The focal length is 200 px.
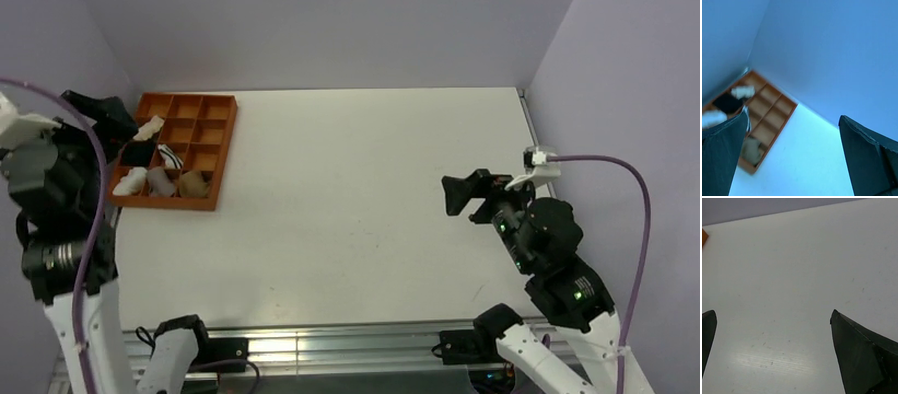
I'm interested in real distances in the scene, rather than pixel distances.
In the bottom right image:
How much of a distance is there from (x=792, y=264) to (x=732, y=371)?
32.3 cm

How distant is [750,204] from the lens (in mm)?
701

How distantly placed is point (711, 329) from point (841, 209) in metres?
0.610

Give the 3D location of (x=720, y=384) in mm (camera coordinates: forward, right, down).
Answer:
(464, -188, 208)

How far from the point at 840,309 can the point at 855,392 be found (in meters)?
0.379

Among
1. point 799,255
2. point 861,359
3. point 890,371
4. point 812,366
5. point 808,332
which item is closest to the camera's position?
point 890,371

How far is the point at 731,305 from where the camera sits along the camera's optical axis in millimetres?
567

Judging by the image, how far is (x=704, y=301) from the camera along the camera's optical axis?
23.76 inches

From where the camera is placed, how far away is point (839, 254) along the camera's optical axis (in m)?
0.556

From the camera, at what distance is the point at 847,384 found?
4.69 inches

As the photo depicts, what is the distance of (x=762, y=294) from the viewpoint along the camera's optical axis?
558 mm

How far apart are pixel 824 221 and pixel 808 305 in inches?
11.28

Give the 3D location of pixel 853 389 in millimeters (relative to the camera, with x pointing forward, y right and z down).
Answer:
(109, 28, 48)

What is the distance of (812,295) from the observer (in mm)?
515

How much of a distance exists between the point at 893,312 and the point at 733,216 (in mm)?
648

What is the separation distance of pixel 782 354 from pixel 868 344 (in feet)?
1.291

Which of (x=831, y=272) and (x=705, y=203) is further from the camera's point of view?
(x=705, y=203)

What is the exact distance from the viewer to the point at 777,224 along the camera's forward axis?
0.685 m

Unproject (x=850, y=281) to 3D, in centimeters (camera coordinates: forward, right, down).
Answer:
(50.8, 12.2, -3.6)

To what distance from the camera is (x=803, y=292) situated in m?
0.526

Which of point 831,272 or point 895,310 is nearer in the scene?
point 895,310

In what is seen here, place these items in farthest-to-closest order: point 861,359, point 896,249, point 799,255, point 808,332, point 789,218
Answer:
point 789,218, point 799,255, point 896,249, point 808,332, point 861,359

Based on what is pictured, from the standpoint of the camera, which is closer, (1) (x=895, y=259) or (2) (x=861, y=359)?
(2) (x=861, y=359)
